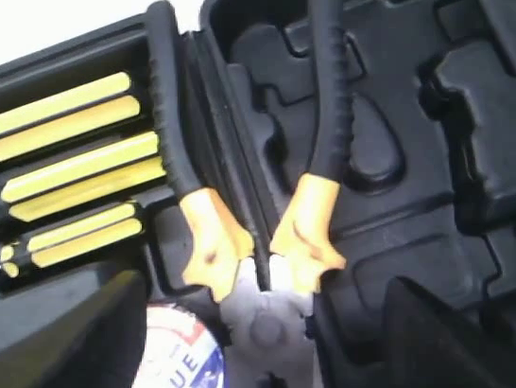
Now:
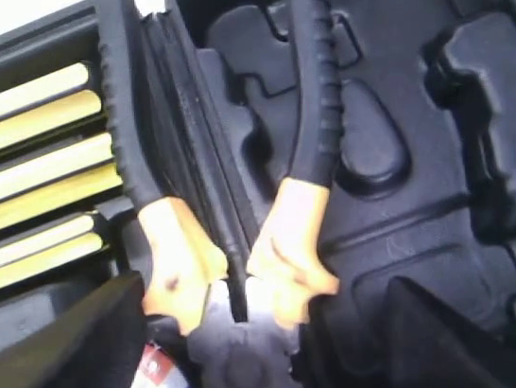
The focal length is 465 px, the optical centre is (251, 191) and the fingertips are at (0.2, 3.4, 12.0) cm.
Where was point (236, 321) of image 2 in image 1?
[261, 290]
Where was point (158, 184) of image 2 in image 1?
[197, 176]
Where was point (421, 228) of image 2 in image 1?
[413, 221]
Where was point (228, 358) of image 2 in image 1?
[253, 320]
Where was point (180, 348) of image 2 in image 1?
[213, 313]
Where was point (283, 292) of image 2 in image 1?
[300, 267]
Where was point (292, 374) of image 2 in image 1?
[306, 333]
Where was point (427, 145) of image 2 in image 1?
[420, 150]
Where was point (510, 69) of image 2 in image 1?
[491, 89]
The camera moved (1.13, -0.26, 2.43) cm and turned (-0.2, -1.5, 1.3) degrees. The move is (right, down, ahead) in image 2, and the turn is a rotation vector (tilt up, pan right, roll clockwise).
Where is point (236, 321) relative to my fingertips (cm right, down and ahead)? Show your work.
Match in image 1: (261, 290)
Lens distortion: small
With the camera's turn undone = (261, 290) rotated by (0.2, 1.5, -1.3) degrees = (275, 288)
Disparity in x = 275 - 236 = 39 px
Pixels from centre = 275 - 251 = 24 px
Depth = (focal length * move right - pixels from centre * move ahead) / disparity = (465 * 1.13 - 24 * 2.43) / 39 = (525.45 - 58.32) / 39 = 467.13 / 39 = 12.0 cm
Right of the camera = (x - centre x) * depth / focal length = (236 - 251) * 12.0 / 465 = -0.4 cm
Down from the camera = (y - centre y) * depth / focal length = (321 - 191) * 12.0 / 465 = 3.4 cm
From the fingertips = (right, down, depth) - fingertips = (-0.4, 3.4, 12.0) - (0.2, 3.4, 12.0) = (-0.6, 0.0, 0.0) cm
Would closing now pinch that exact spot? yes
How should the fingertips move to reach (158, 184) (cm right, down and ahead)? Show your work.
Match in image 1: (197, 176)
Lens distortion: small
With the camera's turn undone = (197, 176) rotated by (0.2, 1.5, -1.3) degrees = (209, 176)
Disparity in x = 209 - 158 = 51 px
Pixels from centre = 209 - 251 = -42 px
Depth = (focal length * move right - pixels from centre * move ahead) / disparity = (465 * 1.13 - (-42) * 2.43) / 51 = (525.45 - (-102.06)) / 51 = 627.51 / 51 = 12.3 cm
Right of the camera = (x - centre x) * depth / focal length = (158 - 251) * 12.3 / 465 = -2.5 cm
Down from the camera = (y - centre y) * depth / focal length = (184 - 191) * 12.3 / 465 = -0.2 cm
From the fingertips = (right, down, depth) - fingertips = (-2.5, -0.2, 12.3) - (0.2, 3.4, 12.0) = (-2.7, -3.6, 0.3) cm
Would closing now pinch that exact spot? no
